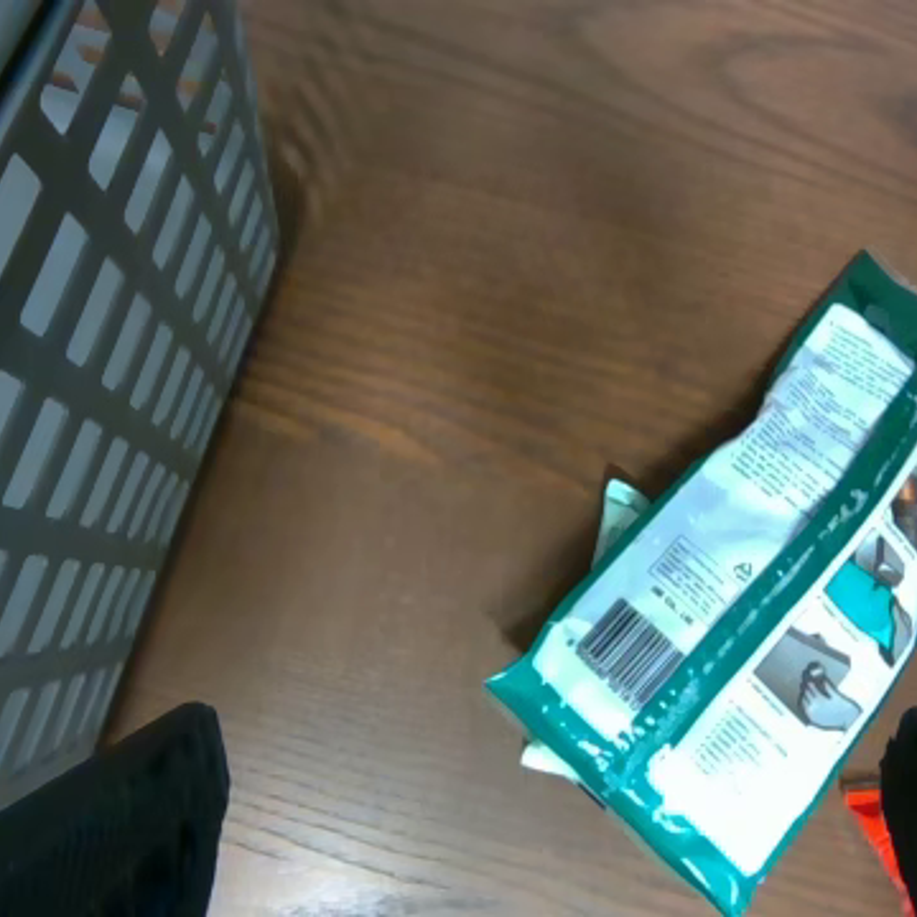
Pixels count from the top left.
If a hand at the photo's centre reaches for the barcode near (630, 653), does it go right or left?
right
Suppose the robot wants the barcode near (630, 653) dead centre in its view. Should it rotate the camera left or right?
right
